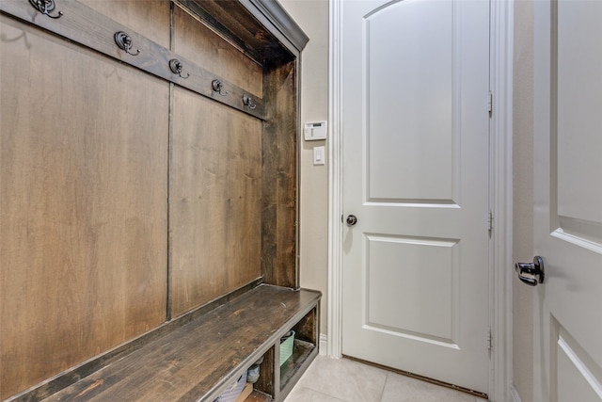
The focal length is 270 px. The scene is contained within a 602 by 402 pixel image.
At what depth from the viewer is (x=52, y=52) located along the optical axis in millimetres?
851

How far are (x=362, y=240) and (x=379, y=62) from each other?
1.08 metres

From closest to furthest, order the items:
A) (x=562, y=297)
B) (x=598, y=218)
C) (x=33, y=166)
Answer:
(x=598, y=218) → (x=562, y=297) → (x=33, y=166)

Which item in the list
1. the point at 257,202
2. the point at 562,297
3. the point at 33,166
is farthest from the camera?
the point at 257,202

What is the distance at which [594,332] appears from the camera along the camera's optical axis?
19.2 inches

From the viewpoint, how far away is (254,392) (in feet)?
4.30

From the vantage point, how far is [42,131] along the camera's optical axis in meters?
0.83

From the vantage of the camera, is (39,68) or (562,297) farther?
(39,68)

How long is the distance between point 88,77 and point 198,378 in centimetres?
113

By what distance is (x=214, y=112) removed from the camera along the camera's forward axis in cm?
147

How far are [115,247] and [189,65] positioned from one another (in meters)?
0.88

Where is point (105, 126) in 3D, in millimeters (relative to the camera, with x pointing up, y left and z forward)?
(275, 721, 995)

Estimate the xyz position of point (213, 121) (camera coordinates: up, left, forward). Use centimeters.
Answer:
(43, 48, 146)

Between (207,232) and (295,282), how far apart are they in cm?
72

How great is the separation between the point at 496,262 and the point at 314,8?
1.89 metres

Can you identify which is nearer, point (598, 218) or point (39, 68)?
point (598, 218)

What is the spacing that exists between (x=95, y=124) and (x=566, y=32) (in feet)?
4.54

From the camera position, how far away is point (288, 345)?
1.56 metres

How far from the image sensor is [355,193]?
5.56 ft

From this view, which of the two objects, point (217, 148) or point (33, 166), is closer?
point (33, 166)

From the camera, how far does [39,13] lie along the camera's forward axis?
2.64ft

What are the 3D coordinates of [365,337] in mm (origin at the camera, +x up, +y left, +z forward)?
(-851, -402, 1680)

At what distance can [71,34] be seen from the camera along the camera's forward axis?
2.86 feet
